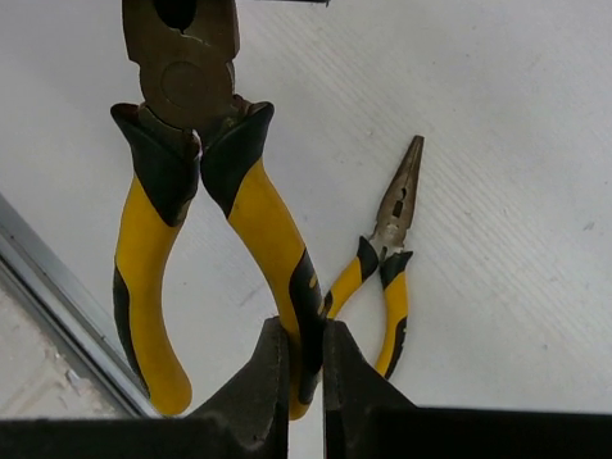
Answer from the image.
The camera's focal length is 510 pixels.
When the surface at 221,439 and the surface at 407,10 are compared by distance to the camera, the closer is the surface at 221,439.
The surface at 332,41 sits 316 mm from the camera.
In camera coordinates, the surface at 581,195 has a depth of 299 mm.
